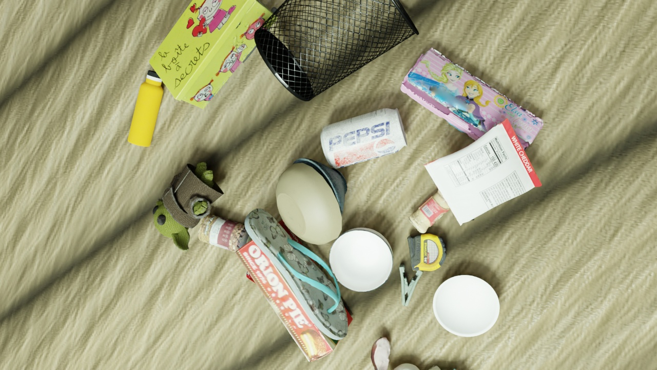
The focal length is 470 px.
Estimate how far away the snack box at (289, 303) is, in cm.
85.6
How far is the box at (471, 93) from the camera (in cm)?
77.2
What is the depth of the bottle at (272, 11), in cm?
85.6
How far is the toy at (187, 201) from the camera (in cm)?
88.8
